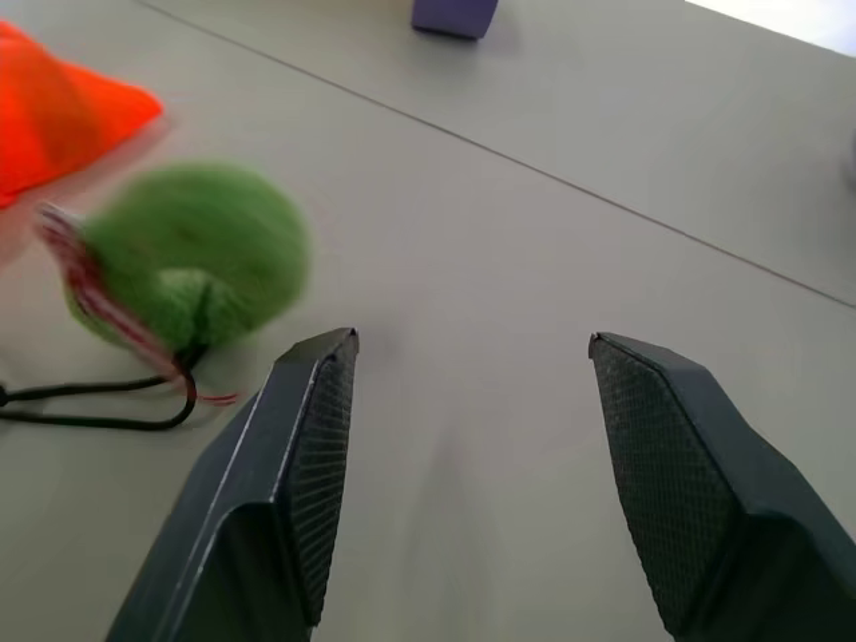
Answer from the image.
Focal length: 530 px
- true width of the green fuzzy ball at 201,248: 5.3 cm.
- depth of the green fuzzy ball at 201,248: 13.8 cm.
